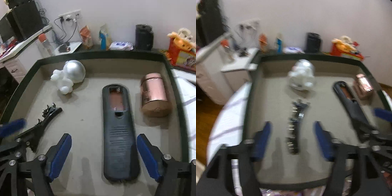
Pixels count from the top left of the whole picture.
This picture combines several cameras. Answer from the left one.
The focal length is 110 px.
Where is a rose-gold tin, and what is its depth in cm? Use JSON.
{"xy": [155, 95], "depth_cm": 13.0}
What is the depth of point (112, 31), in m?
0.80
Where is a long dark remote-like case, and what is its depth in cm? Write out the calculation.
Location: (120, 136)
Edges: (103, 133), (135, 132)
Apparent size = sqrt((135 - 103)^2 + (133 - 132)^2) = 32 px
Physical size ≈ 4.4 cm
Depth = focal length * physical size / apparent size = 110 * 4.4 / 32 = 15.1 cm
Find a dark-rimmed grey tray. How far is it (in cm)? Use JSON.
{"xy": [88, 127], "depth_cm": 16.6}
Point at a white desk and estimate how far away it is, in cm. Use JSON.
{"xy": [16, 53], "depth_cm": 57.8}
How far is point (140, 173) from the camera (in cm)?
11.8
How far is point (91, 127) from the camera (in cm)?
16.5
